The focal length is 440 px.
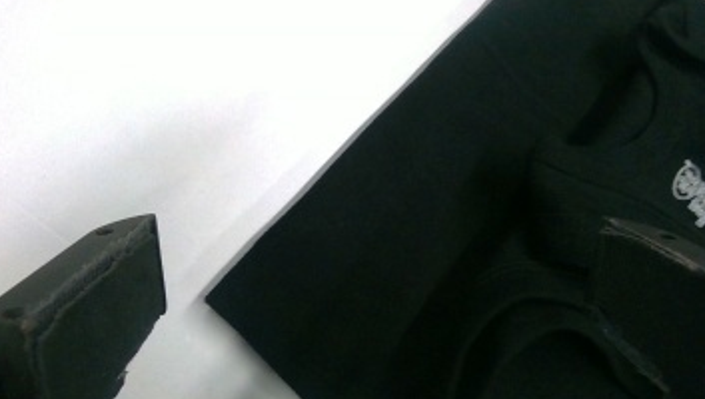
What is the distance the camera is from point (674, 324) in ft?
0.23

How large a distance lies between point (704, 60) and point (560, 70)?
71mm

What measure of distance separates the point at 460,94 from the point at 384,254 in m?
0.09

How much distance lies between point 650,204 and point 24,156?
25.0cm

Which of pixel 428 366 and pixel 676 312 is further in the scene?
pixel 428 366

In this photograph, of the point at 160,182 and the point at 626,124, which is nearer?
the point at 160,182

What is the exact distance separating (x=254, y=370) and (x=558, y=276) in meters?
0.11

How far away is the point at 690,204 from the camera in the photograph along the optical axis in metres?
0.20

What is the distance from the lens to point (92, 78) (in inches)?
6.78

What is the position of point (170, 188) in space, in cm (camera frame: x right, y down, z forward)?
(-6.9, -0.4, 16.1)

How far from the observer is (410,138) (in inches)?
7.67

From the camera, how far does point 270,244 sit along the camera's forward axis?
15.9 centimetres

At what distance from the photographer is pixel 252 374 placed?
142mm

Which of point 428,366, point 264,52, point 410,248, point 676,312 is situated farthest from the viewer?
point 264,52

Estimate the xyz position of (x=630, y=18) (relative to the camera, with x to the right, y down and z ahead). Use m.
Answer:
(0.179, -0.117, 0.285)

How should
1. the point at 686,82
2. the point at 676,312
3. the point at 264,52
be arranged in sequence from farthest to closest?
the point at 686,82 → the point at 264,52 → the point at 676,312

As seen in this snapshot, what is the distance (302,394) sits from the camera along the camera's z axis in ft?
0.47

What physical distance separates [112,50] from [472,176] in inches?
6.48

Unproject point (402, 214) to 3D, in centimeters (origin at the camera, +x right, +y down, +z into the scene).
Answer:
(2.0, 0.6, 17.8)

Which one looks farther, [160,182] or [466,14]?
[466,14]

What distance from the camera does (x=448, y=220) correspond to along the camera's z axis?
18.2 cm

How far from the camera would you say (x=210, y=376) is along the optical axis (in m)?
0.14

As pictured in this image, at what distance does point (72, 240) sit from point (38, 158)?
3.6 cm
